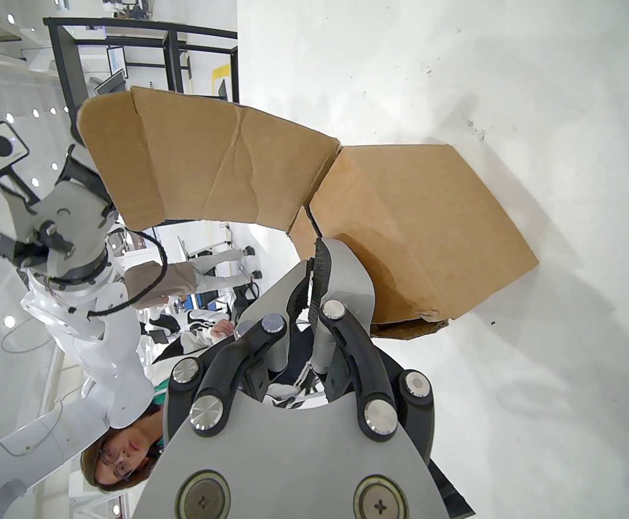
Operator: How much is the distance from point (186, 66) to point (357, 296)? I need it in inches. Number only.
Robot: 146.2
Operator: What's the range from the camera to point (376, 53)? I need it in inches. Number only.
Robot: 6.2
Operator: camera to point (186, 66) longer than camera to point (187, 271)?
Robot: yes
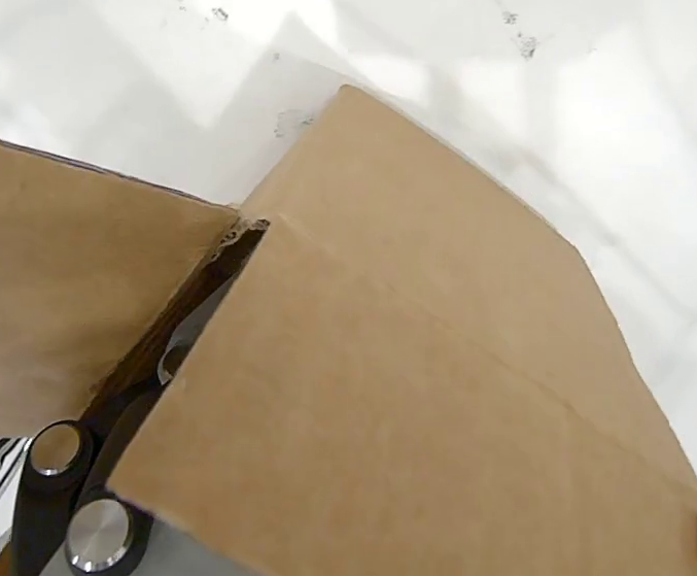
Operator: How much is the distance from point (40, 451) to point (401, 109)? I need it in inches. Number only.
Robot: 4.7
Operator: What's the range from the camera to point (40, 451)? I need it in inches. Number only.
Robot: 2.8
